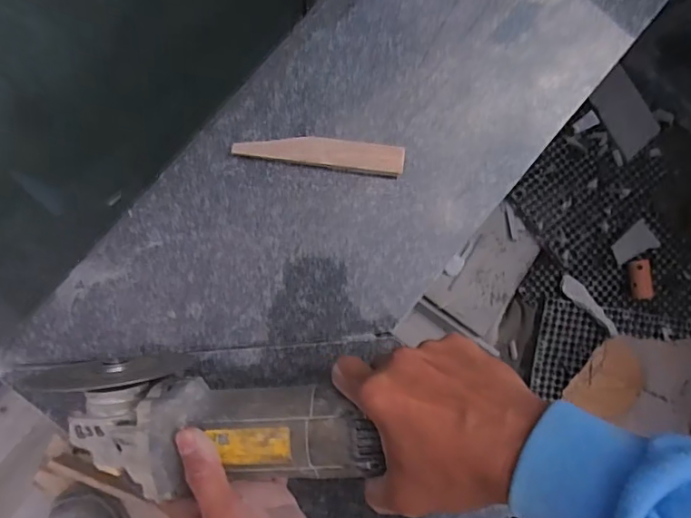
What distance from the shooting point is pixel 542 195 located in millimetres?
1549

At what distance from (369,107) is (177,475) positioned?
30.9cm

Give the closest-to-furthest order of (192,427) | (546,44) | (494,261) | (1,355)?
(192,427)
(1,355)
(546,44)
(494,261)

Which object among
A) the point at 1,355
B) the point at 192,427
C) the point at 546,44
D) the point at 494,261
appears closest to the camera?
the point at 192,427

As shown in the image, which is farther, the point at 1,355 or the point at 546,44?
the point at 546,44

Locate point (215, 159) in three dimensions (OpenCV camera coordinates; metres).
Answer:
(-0.105, -0.081, 0.417)

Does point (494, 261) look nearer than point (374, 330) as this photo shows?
No

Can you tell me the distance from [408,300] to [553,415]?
17.7cm

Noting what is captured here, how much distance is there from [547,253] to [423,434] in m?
1.400

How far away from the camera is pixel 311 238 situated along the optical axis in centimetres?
42.1

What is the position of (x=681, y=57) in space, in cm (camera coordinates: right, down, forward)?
(95.1, -57.1, 150.8)

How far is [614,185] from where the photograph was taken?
1617 mm

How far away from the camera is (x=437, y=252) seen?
0.430 m

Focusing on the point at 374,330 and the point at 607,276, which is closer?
the point at 374,330

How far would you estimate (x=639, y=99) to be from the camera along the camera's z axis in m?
1.622

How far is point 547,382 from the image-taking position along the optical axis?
156.1 centimetres

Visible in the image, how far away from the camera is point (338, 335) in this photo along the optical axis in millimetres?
419

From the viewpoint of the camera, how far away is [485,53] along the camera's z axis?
443 mm

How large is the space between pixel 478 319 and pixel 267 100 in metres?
1.214

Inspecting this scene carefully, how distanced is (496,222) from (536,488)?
135.5 centimetres

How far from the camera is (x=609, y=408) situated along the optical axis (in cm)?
152.1

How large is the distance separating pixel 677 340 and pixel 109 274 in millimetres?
1698

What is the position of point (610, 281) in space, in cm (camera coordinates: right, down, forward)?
(80.4, 6.9, 160.7)
